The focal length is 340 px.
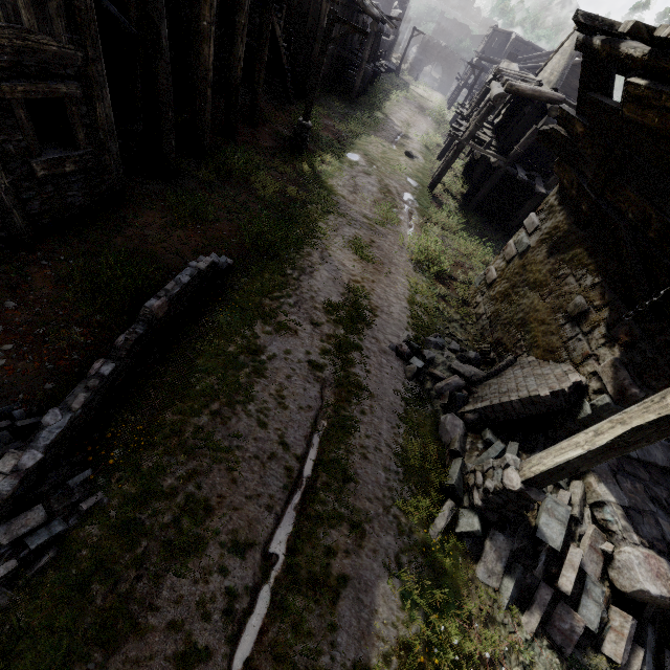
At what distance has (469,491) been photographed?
17.7 ft

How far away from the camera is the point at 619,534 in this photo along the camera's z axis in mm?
5113

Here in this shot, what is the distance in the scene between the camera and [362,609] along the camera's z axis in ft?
12.9

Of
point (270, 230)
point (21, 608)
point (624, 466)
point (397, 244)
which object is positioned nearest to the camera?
point (21, 608)

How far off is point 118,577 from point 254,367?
3142 millimetres

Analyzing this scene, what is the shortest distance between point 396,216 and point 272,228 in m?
6.55

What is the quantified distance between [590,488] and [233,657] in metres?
5.87

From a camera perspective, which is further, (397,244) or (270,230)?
(397,244)

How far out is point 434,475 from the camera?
5.55 metres

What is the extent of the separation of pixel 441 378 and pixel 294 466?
12.4 ft

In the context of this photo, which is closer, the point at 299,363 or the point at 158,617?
the point at 158,617

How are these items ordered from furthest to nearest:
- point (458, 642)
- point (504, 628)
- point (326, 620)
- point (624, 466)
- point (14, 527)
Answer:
point (624, 466) > point (504, 628) > point (458, 642) > point (326, 620) > point (14, 527)

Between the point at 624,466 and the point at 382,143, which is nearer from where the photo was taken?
the point at 624,466

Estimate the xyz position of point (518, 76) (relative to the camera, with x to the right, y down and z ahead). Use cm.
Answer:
(987, -1387, 1800)

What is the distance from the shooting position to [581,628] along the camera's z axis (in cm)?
459

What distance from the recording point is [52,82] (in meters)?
5.42

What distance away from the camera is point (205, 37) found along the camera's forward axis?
9.12 metres

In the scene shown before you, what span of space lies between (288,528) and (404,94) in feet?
129

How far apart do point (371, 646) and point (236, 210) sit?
9708 mm

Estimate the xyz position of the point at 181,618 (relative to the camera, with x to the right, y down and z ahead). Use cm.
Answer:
(-152, 281, 333)

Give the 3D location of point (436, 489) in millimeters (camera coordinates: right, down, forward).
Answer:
(1664, 2544, 5520)

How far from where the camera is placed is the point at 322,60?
12555 millimetres

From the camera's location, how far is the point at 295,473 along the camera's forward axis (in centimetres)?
480
